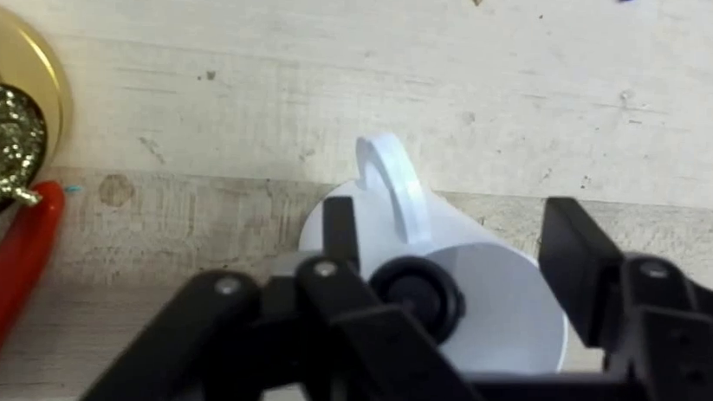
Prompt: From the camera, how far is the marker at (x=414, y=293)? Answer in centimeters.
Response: 15.9 cm

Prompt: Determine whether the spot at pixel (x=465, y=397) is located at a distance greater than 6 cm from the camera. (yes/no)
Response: yes

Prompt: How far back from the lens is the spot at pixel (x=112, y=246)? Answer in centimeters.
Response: 23.5 cm

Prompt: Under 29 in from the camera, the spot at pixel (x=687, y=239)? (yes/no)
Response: yes

